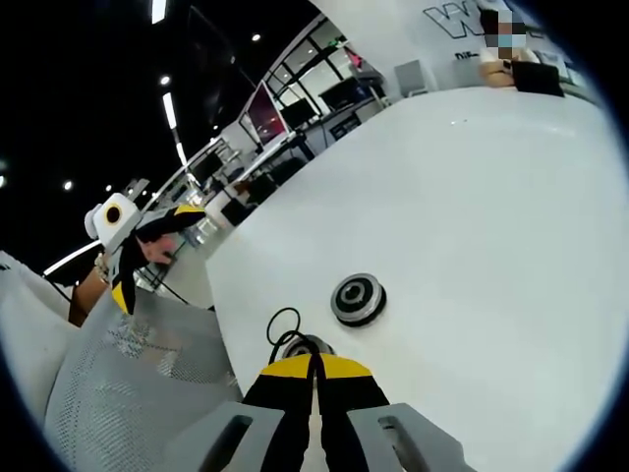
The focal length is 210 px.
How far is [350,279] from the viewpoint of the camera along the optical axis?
0.552ft

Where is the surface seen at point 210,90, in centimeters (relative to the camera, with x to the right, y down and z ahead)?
(-184.7, -278.3, 246.0)

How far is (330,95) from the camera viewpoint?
2428 millimetres

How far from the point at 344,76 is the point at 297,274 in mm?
3309

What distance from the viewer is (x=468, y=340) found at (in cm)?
9.6

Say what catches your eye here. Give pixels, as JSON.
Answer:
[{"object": "thin black rubber ring", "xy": [283, 310]}]

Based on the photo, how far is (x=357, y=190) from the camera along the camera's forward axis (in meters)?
0.317

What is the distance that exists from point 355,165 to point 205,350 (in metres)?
0.426

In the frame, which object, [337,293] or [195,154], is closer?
[337,293]

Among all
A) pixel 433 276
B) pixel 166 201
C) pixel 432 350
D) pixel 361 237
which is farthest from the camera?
pixel 166 201

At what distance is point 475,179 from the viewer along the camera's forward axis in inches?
7.14

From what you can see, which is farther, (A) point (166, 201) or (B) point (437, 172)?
(A) point (166, 201)

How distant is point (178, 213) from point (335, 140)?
1975 mm

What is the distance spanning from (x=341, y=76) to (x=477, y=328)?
3.429 metres

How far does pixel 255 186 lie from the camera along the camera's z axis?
11.142 ft

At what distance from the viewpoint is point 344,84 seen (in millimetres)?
2165

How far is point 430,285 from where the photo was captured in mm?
141

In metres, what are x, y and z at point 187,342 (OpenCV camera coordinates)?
(-0.177, 0.126, 0.223)
